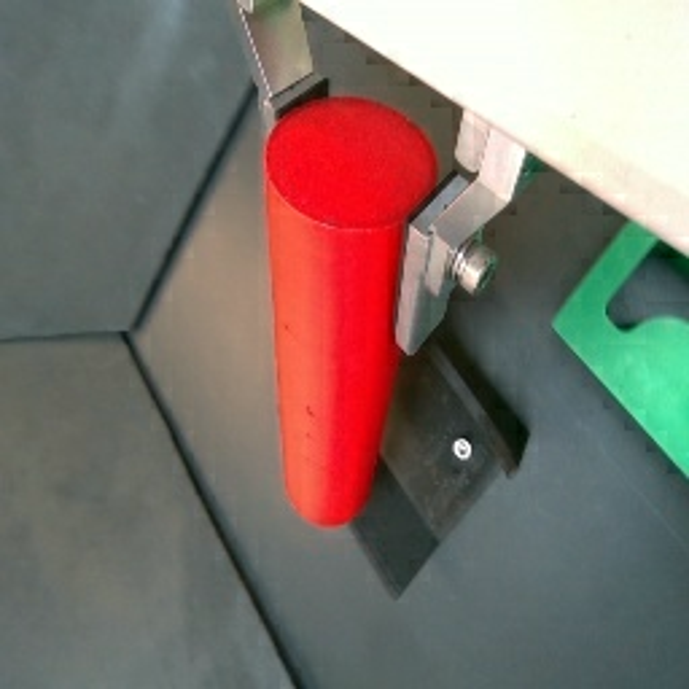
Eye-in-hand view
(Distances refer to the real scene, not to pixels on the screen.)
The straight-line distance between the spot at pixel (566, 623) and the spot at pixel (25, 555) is 396 mm.
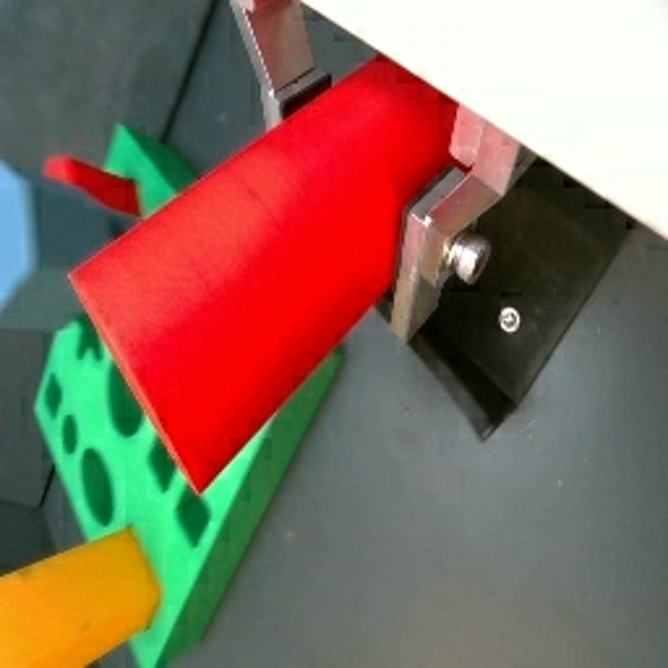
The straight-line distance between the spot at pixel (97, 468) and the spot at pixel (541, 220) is 372 mm.
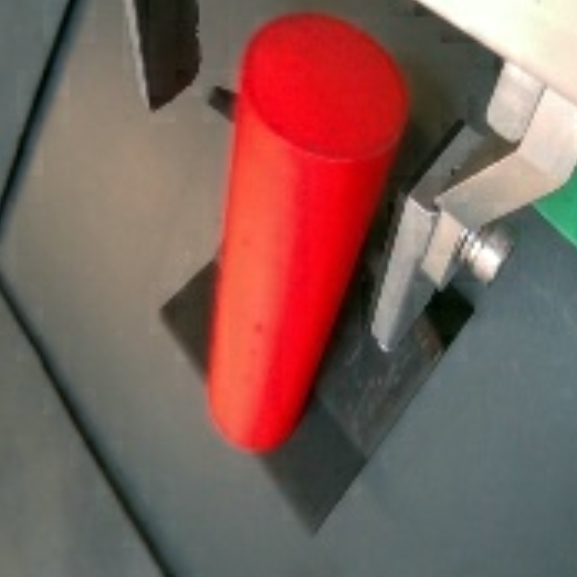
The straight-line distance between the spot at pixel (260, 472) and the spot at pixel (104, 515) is 119 mm.
